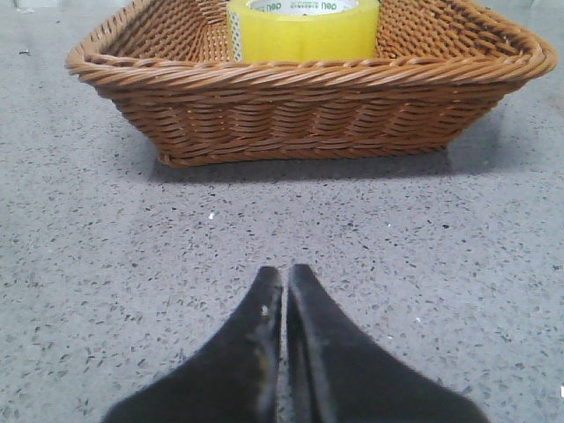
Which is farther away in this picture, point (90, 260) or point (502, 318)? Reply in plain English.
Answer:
Probably point (90, 260).
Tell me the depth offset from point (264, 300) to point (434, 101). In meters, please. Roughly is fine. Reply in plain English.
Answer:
by 0.13 metres
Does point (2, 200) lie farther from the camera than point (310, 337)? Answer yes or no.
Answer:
Yes
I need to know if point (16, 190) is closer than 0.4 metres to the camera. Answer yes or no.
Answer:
Yes
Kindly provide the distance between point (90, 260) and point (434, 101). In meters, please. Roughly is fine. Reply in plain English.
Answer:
0.18 metres
